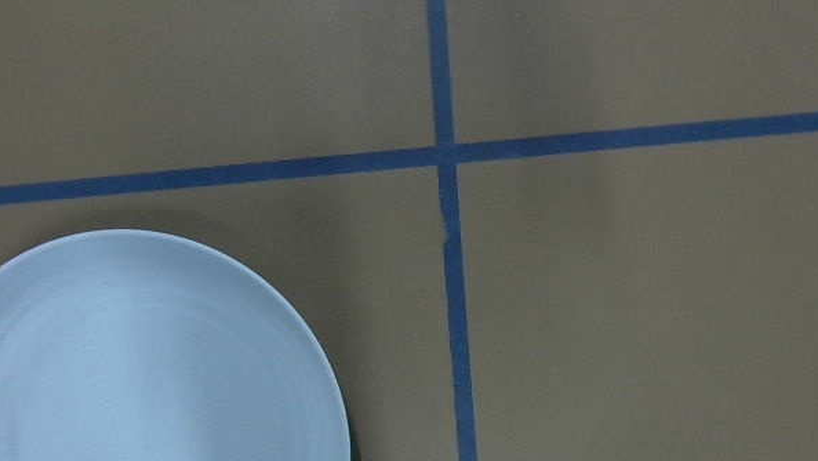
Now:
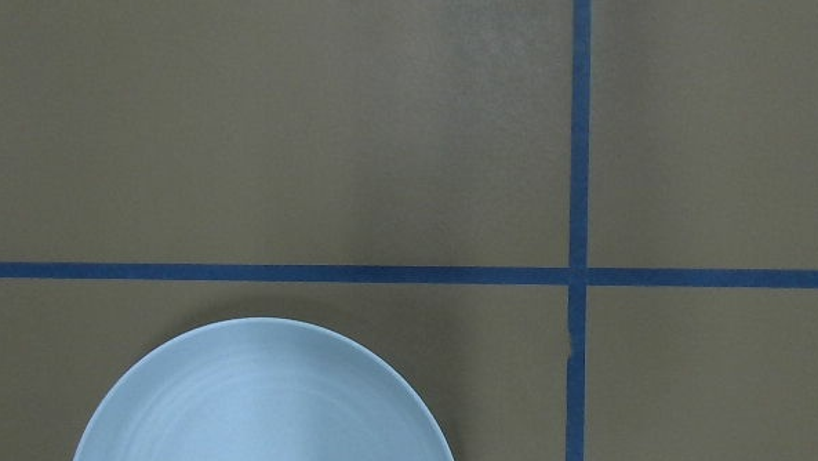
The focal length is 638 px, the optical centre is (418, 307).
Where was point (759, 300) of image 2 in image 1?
[634, 162]
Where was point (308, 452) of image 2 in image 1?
[180, 371]
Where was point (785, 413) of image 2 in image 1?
[667, 276]
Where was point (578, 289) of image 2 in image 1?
[448, 168]
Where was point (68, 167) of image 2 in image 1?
out of view
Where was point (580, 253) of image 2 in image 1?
[446, 129]
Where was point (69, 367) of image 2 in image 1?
out of view
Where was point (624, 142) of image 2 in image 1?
[483, 4]
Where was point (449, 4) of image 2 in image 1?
out of view
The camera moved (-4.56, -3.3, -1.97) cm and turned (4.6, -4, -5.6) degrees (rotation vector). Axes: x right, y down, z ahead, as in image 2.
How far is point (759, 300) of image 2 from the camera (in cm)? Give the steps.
In image 1: (634, 162)
Lens distortion: small
Corrected for the turn = (634, 162) rotated by (-4.6, 4, 5.6) degrees = (692, 236)
Disparity in x = 692 - 759 = -67 px
Pixels from centre = 692 - 418 = 274 px
Depth = (focal length · move right - pixels from centre · move ahead) / disparity = (638 · (-4.56) - 274 · (-1.97)) / (-67) = (-2909.28 - (-539.78)) / (-67) = -2369.5 / (-67) = 35.4 cm
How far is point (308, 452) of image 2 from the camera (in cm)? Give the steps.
In image 1: (180, 371)
Lens distortion: small
Corrected for the turn = (180, 371) rotated by (-4.6, 4, 5.6) degrees = (220, 400)
Disparity in x = 220 - 308 = -88 px
Pixels from centre = 220 - 418 = -198 px
Depth = (focal length · move right - pixels from centre · move ahead) / disparity = (638 · (-4.56) - (-198) · (-1.97)) / (-88) = (-2909.28 - 390.06) / (-88) = -3299.34 / (-88) = 37.5 cm
